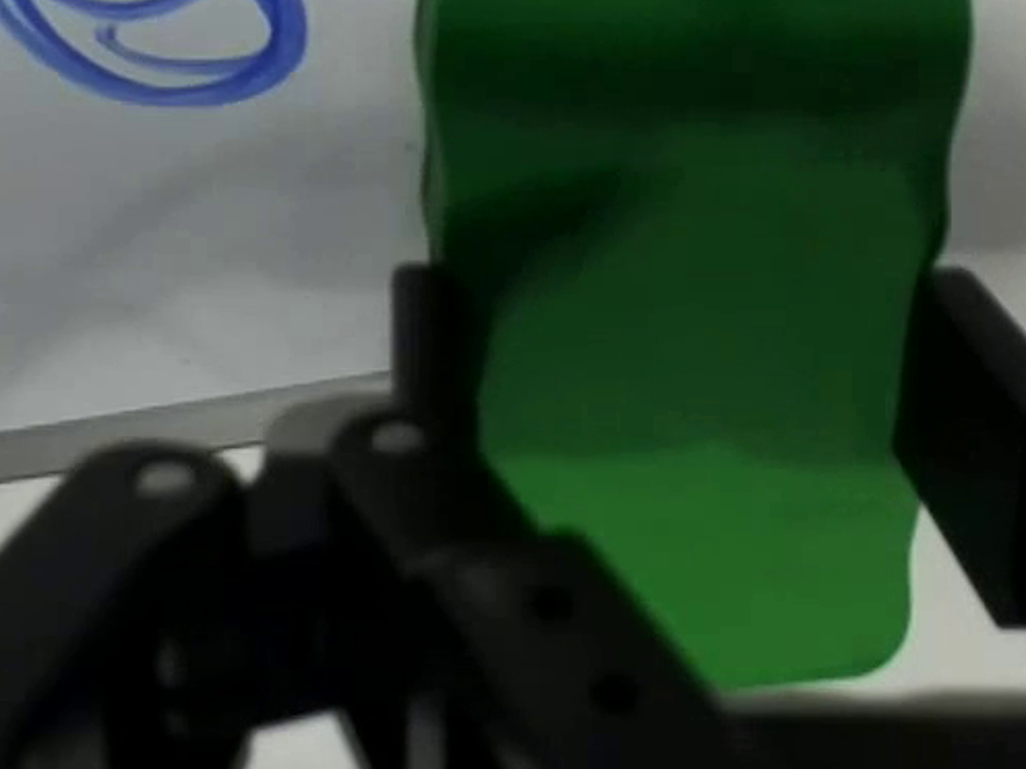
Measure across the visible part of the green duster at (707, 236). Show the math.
True size ≈ 5.4 cm
Edge pixels: (431, 243), (946, 230)
Size in pixels = sqrt((946 - 431)^2 + (243 - 230)^2) = 515 px
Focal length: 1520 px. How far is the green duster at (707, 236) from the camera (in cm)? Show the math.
Distance = focal length * true size / size in pixels = 1520 * 5.4 / 515 = 15.9 cm
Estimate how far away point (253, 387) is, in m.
0.31
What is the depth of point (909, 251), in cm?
16.0
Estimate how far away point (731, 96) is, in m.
0.15
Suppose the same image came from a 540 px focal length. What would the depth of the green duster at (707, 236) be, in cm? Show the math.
Distance = focal length * true size / size in pixels = 540 * 5.4 / 515 = 5.7 cm
